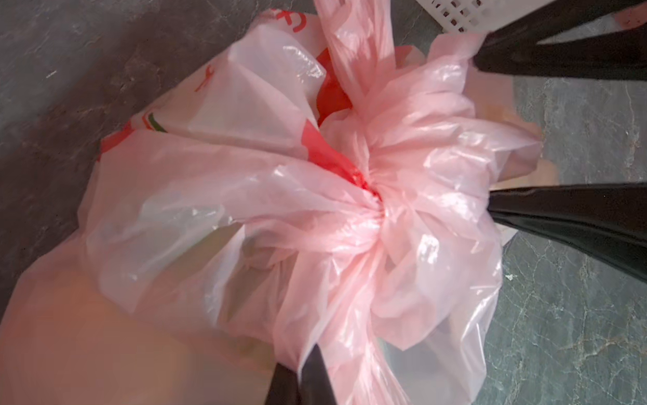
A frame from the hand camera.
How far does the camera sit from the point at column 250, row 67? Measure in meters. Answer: 0.099 meters.
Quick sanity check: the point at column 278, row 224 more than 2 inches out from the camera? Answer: Yes.
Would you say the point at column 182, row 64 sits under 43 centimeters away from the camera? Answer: Yes.
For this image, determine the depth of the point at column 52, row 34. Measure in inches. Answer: 7.3 inches.
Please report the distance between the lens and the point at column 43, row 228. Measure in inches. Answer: 6.6 inches.
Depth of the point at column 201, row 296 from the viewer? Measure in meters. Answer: 0.095 meters.
